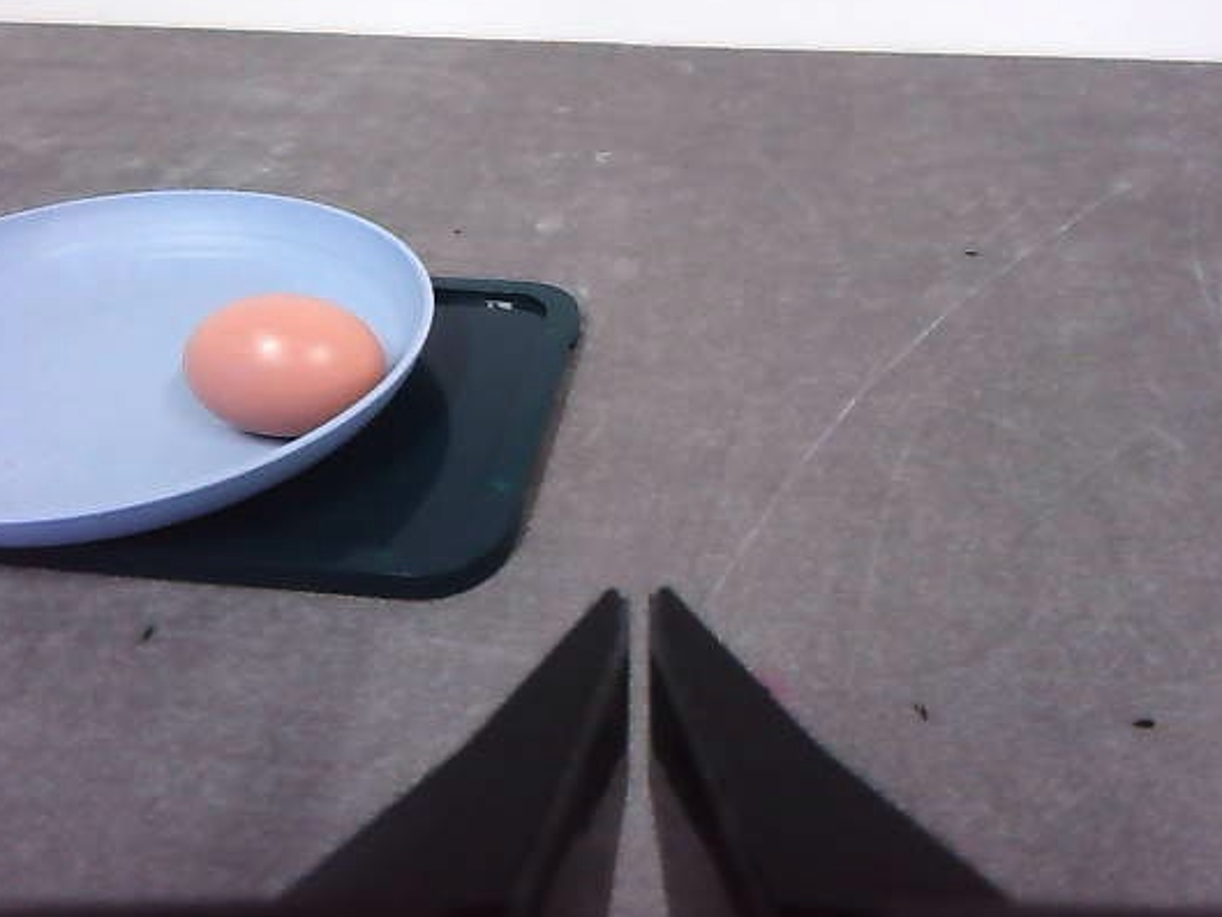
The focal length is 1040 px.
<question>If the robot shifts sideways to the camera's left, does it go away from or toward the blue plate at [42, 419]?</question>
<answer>toward</answer>
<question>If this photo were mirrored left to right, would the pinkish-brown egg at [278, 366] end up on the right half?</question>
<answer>yes</answer>
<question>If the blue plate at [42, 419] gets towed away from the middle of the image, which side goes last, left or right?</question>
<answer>right</answer>
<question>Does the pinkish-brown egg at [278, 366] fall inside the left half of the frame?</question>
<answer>yes</answer>
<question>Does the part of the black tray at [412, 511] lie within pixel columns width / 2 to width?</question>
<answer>no</answer>
